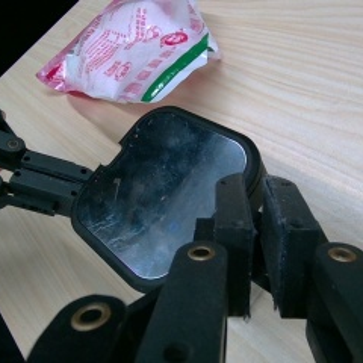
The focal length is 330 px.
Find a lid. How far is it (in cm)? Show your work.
Location: (162, 205)
Edge pixels: (104, 258), (231, 131)
Size in pixels = √((231 − 104)² + (258 − 131)²) = 180 px
True size ≈ 6.8 cm
Distance = focal length × true size / size in pixels = 330 × 6.8 / 180 = 12.5 cm
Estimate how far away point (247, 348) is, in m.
0.178
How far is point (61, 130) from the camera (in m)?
0.331
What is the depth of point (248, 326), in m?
0.183
